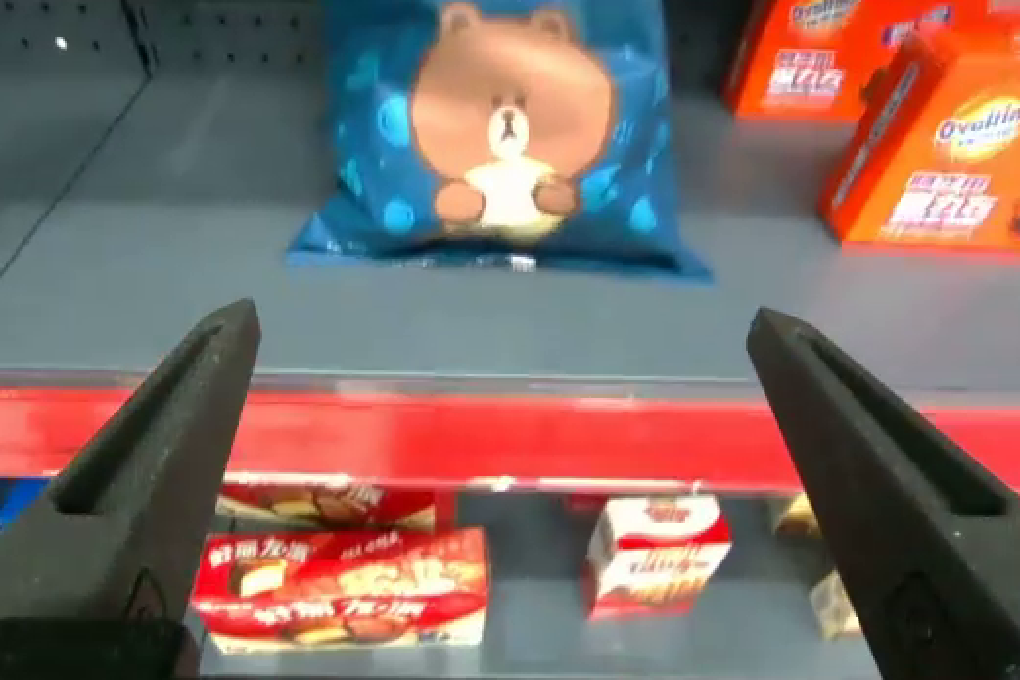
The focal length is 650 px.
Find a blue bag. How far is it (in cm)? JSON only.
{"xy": [498, 108], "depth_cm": 28.2}
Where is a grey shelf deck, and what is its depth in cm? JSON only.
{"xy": [159, 243], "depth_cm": 33.1}
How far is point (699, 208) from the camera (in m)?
0.371
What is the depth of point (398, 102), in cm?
28.4
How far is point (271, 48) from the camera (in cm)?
45.3
